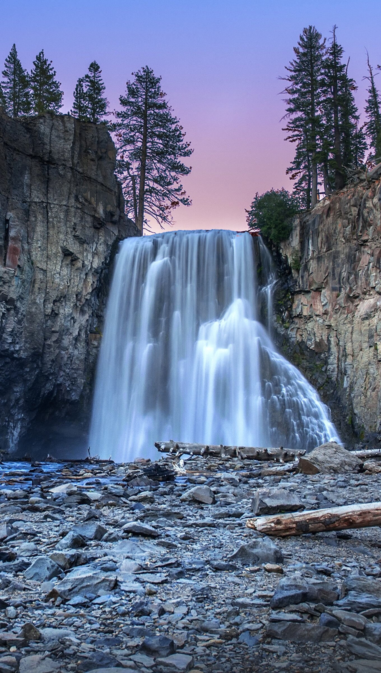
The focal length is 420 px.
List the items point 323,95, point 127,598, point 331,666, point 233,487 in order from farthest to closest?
point 323,95, point 233,487, point 127,598, point 331,666

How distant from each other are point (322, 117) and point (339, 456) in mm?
23155

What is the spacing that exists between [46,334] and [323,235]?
46.3 ft

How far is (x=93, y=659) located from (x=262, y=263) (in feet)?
72.0

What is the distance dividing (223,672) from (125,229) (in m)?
24.0

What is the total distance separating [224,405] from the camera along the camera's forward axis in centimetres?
1856

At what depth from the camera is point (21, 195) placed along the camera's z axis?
63.9 feet

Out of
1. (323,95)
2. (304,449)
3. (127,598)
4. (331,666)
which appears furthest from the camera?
(323,95)

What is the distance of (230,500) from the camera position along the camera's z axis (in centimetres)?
653

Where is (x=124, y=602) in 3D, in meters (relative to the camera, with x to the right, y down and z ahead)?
(-0.43, 1.74, 2.78)

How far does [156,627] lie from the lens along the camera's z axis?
2.44 metres

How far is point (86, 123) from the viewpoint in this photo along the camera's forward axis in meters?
22.1

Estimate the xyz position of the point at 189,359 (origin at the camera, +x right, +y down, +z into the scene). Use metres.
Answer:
(-0.03, 1.07, 20.11)

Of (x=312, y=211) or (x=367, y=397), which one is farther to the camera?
(x=312, y=211)

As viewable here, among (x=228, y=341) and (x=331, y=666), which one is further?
(x=228, y=341)

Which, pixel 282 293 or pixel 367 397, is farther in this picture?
pixel 282 293

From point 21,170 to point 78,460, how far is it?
13.4 m

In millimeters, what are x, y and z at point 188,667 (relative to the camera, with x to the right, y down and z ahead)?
(-11, 1570, 2018)

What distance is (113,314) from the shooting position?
21719mm

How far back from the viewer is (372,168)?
21156mm

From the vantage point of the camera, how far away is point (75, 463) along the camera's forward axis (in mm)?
14977

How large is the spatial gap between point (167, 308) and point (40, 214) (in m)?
7.46

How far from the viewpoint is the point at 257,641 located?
2.27 meters
